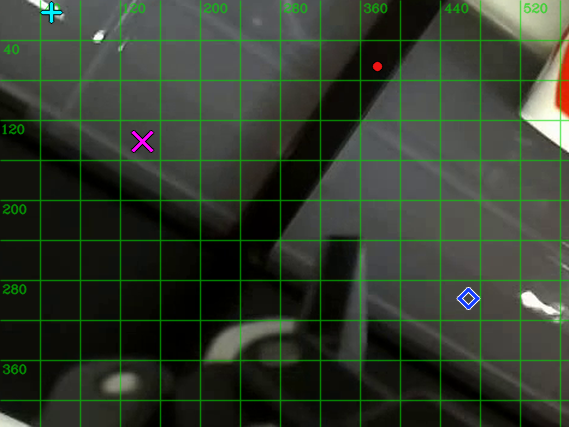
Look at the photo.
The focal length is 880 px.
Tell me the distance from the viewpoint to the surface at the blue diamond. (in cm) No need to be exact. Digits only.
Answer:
64
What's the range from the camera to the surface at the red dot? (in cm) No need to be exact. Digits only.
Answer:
57
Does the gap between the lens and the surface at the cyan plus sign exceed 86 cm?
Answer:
No
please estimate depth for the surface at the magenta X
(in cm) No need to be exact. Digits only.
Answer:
58
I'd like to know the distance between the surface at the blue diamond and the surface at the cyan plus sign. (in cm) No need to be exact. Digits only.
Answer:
34
